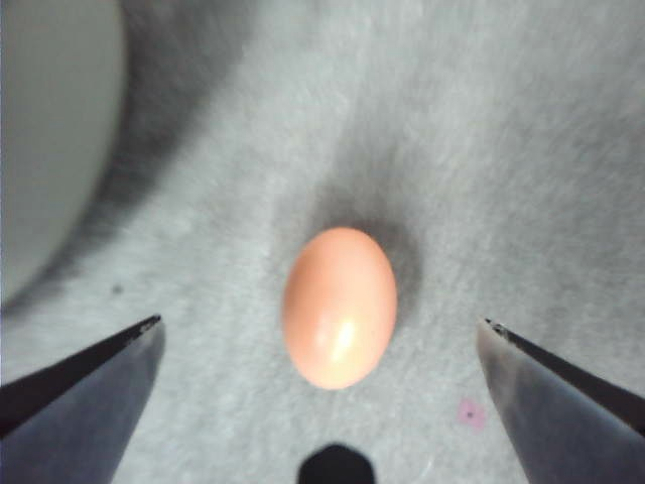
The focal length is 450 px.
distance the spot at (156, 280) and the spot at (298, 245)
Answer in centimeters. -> They're about 6.6cm apart.
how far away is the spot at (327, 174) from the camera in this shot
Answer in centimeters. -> 20.3cm from the camera.
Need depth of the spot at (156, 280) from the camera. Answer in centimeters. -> I'd say 20.4cm.
